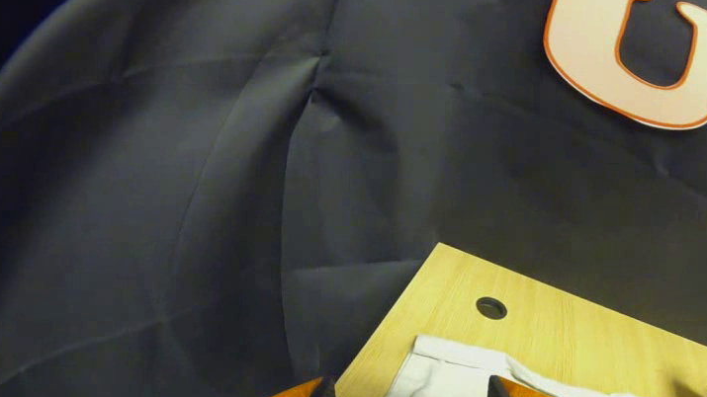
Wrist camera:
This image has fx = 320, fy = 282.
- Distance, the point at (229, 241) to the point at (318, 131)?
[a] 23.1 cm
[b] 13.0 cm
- [a] 23.1 cm
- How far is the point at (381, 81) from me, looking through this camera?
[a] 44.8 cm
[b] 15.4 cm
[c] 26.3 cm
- [a] 44.8 cm
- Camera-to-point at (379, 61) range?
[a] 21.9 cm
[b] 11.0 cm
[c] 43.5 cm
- [c] 43.5 cm
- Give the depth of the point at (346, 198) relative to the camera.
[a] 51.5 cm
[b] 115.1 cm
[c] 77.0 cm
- [a] 51.5 cm
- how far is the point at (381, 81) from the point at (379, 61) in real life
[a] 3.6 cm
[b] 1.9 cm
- [a] 3.6 cm
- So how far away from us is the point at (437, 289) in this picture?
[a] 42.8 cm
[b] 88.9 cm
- [a] 42.8 cm
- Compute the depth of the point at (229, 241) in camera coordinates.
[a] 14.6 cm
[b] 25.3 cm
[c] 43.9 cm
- [c] 43.9 cm
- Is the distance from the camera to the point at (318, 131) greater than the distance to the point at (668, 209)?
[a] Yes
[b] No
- [a] Yes
